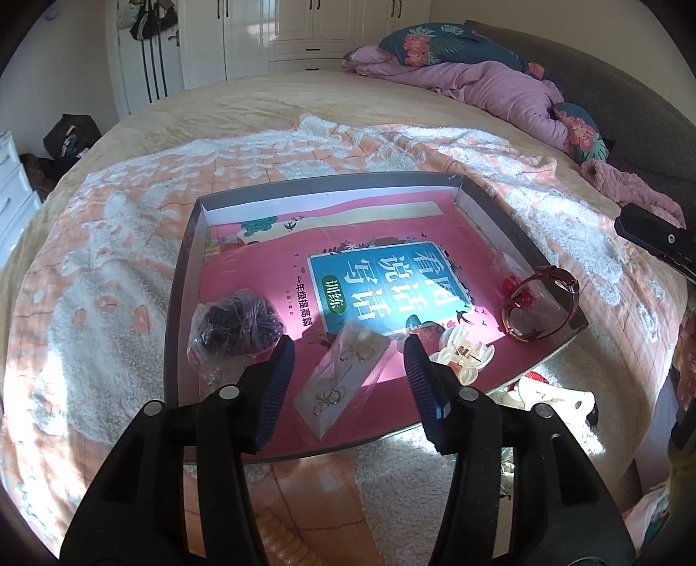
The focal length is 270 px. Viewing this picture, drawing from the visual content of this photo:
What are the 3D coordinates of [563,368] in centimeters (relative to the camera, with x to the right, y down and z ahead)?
(18.9, 7.9, 16.8)

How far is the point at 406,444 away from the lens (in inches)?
5.39

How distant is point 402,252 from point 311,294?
0.298 feet

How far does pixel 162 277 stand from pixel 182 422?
0.608 ft

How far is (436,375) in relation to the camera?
88mm

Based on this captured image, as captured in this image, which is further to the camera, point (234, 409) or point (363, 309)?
point (363, 309)

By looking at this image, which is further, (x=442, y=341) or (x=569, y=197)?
(x=569, y=197)

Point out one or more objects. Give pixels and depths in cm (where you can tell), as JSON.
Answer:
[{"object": "shiny pink book cover", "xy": [470, 244], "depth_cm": 25.9}, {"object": "watch", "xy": [542, 305], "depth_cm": 19.3}, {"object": "box", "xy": [183, 279], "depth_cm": 17.0}, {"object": "blanket", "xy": [109, 261]}]

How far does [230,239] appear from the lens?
238 mm

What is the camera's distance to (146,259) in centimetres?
20.8

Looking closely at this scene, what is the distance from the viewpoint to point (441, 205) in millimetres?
300

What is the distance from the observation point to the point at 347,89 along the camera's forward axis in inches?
32.08

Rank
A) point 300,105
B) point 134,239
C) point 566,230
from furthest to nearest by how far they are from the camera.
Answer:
point 300,105 > point 566,230 > point 134,239

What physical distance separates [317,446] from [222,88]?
4.453 feet

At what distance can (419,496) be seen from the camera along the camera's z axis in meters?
0.114

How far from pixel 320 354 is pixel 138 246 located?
223 mm

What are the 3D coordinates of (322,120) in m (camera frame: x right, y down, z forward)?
(-0.042, -0.266, 0.398)

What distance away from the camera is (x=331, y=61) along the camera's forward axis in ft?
6.223
